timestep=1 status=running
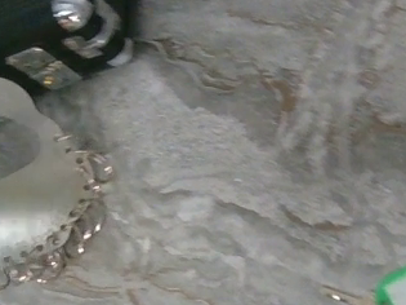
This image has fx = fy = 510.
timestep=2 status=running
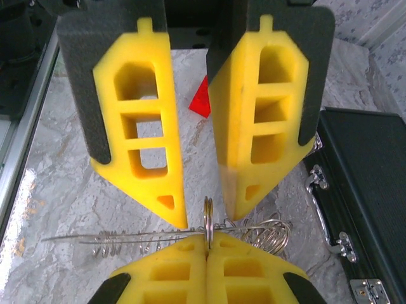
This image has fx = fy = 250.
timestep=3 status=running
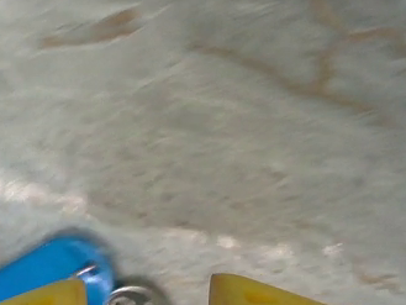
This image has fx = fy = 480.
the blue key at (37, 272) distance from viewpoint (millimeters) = 122
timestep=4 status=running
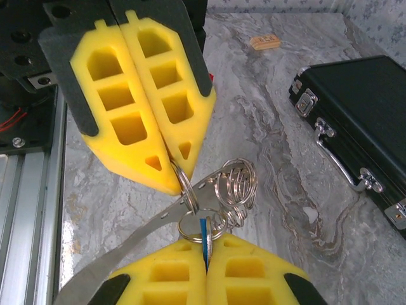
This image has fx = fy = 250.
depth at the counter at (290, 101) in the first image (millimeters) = 293
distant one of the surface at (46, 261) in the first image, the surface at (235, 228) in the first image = surface at (46, 261) in the first image
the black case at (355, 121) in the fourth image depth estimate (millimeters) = 328
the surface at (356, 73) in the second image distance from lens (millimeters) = 586
